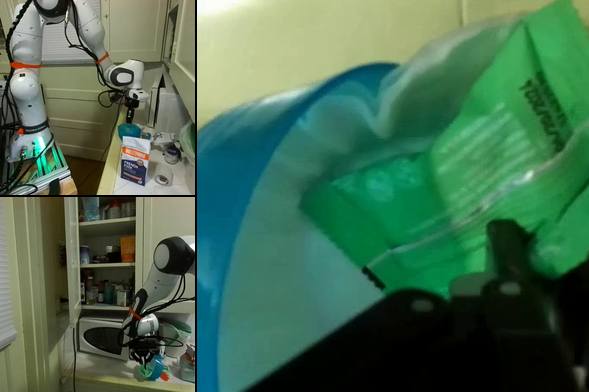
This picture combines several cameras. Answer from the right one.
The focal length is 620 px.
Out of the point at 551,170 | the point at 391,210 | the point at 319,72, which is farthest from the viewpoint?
the point at 319,72

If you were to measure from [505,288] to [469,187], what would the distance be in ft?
0.14

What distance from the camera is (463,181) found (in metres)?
0.16

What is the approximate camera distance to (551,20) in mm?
149

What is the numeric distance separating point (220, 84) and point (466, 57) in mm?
94

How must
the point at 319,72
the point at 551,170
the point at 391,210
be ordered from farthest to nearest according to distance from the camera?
the point at 319,72 → the point at 391,210 → the point at 551,170

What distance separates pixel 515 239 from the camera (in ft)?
0.50

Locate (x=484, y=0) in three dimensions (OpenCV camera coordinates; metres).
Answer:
(0.028, -0.061, 0.191)

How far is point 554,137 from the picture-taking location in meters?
0.15

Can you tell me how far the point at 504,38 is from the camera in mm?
159

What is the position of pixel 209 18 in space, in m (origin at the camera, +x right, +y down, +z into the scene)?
(-0.060, -0.059, 0.208)

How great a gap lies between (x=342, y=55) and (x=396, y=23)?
0.02m

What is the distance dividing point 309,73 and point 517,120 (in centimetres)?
8.3

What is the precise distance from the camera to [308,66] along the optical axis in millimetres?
207

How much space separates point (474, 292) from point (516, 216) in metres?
0.03

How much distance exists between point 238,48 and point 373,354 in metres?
0.14

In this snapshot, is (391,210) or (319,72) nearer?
(391,210)

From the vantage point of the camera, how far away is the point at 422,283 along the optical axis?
0.17 meters

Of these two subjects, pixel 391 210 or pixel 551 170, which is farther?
pixel 391 210

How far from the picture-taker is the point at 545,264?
142mm

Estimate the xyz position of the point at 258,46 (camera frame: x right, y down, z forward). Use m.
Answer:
(-0.045, -0.050, 0.208)

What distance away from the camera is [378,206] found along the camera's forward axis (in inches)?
6.85
